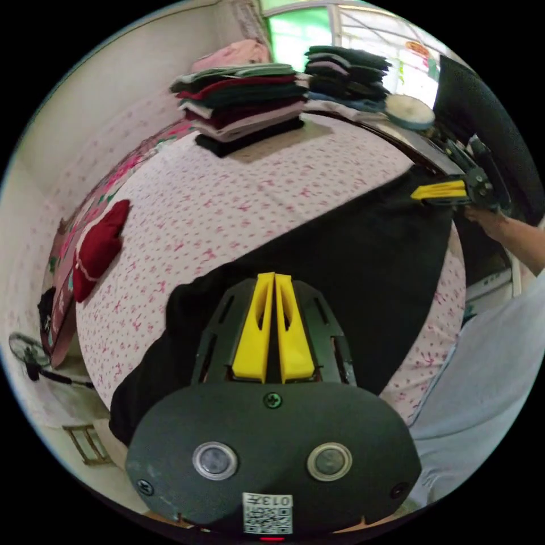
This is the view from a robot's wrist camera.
farther target (the surface at (361, 340), the surface at (246, 186)): surface at (246, 186)
farther item, the surface at (302, 406) vs the surface at (347, 244): surface at (347, 244)
estimated depth of the surface at (349, 219) (millimeters): 275
farther from camera (the surface at (212, 231) vs the surface at (157, 336)): surface at (212, 231)
